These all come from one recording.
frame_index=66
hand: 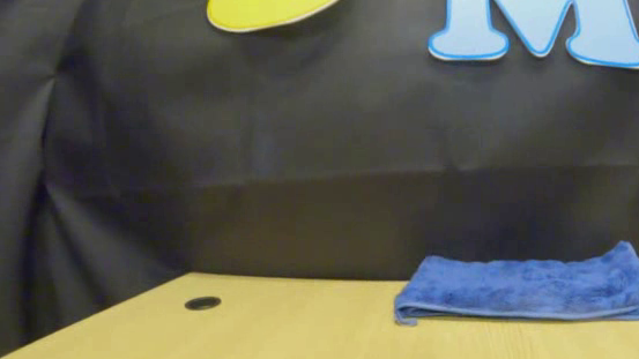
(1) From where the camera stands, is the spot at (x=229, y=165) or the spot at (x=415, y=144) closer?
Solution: The spot at (x=415, y=144).
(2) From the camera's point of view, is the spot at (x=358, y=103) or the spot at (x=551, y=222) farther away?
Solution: The spot at (x=358, y=103).
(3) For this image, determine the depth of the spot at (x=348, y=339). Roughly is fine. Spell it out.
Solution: Three hundred sixty-one millimetres.
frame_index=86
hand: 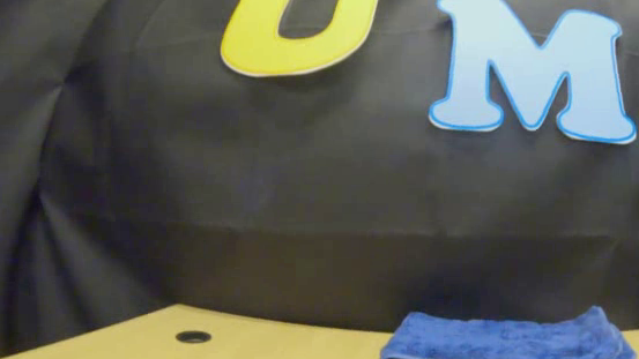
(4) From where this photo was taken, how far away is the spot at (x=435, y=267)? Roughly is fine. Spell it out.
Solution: Five hundred thirty-three millimetres.
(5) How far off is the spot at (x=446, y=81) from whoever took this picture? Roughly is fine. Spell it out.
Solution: Five hundred seventy-five millimetres.
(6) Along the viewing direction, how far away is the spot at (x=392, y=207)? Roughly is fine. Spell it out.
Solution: Five hundred sixty-four millimetres.
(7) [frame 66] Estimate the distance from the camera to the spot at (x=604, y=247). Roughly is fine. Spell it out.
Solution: Four hundred twenty-four millimetres.
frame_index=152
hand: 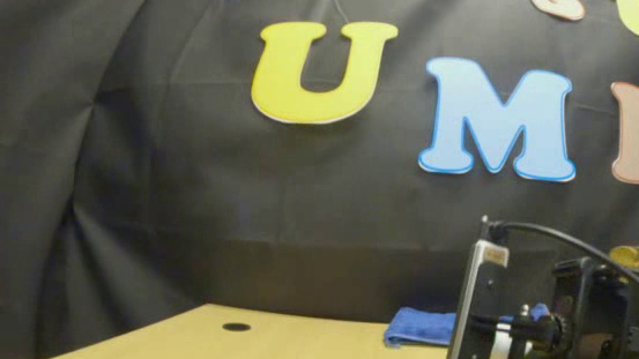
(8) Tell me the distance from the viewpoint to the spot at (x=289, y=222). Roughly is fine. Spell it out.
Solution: Eight hundred six millimetres.
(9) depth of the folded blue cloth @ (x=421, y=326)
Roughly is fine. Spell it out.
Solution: Six hundred twenty millimetres.
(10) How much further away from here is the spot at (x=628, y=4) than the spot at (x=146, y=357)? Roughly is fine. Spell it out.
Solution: Three hundred millimetres.
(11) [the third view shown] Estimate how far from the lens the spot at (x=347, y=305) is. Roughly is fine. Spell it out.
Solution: Seven hundred sixty-one millimetres.
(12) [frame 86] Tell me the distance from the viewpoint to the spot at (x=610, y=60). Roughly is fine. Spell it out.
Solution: Four hundred ninety-three millimetres.
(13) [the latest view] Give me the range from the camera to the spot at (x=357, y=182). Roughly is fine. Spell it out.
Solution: Seven hundred ninety-five millimetres.
